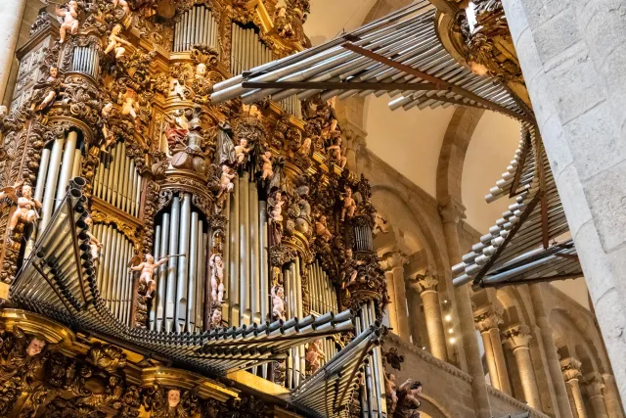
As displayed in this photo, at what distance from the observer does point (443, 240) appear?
792 inches

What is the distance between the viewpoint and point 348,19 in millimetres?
18688

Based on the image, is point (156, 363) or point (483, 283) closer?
point (156, 363)

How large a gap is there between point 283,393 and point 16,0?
7.18 metres

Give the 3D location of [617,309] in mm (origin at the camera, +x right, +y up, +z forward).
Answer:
(1283, -424, 3014)

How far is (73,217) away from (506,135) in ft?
61.9

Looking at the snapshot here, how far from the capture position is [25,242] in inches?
319

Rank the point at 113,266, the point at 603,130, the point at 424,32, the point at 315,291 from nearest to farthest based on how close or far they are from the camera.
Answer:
the point at 603,130, the point at 424,32, the point at 113,266, the point at 315,291

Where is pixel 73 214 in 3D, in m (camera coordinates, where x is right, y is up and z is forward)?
(-2.23, -0.05, 6.69)

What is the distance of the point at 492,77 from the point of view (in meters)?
6.89

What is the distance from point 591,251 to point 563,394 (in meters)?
18.9

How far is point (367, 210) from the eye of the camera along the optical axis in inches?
542

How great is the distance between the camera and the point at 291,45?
48.1 feet

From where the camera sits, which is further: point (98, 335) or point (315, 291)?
point (315, 291)

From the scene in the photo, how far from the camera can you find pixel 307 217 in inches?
477

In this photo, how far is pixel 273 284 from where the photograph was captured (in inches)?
421

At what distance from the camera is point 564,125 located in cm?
351

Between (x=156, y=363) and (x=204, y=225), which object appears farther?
(x=204, y=225)

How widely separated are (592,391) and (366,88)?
20.9 metres

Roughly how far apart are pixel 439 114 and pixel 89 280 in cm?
1601

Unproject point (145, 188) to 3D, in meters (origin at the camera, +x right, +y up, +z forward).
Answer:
(-2.38, 0.29, 10.16)

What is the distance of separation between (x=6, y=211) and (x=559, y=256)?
22.5 ft

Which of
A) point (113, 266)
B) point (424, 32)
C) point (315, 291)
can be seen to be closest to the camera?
point (424, 32)
